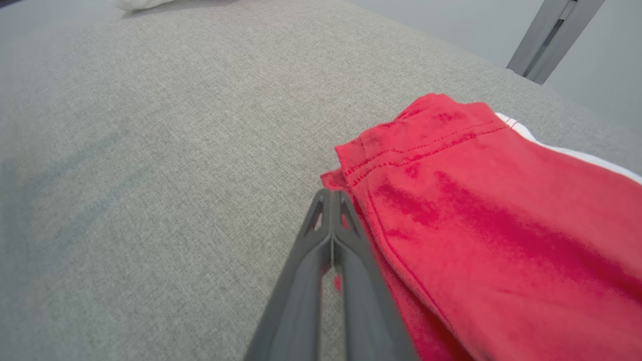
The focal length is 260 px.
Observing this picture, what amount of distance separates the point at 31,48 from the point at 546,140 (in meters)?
0.557

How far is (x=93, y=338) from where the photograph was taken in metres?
0.131

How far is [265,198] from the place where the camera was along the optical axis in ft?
0.542

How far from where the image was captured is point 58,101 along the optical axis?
0.234 meters

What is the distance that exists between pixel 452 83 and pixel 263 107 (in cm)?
17.6

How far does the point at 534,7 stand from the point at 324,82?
471mm

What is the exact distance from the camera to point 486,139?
0.133 m

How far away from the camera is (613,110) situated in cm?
43.3

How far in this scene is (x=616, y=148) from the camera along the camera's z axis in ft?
0.680

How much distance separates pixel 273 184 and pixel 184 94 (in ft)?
0.424

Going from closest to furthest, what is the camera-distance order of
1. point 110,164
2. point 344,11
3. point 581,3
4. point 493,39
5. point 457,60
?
point 110,164 → point 457,60 → point 344,11 → point 581,3 → point 493,39

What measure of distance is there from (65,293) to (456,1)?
0.701 meters

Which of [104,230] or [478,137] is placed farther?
[104,230]

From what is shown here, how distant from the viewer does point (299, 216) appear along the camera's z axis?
0.158 metres

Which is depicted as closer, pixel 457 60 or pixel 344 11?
pixel 457 60

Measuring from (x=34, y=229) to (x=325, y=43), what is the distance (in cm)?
28.9

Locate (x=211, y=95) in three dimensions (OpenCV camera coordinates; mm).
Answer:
(-94, -73, 224)

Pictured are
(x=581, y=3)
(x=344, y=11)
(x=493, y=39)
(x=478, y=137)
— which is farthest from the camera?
(x=493, y=39)

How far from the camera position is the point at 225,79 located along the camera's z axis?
0.237 m

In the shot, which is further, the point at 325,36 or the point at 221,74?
the point at 325,36

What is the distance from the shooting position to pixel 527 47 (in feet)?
1.558

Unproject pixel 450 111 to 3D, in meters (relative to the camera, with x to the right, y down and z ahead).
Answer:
(0.069, -0.036, 0.137)

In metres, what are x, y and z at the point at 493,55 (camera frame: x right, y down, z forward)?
(0.353, -0.256, 0.519)
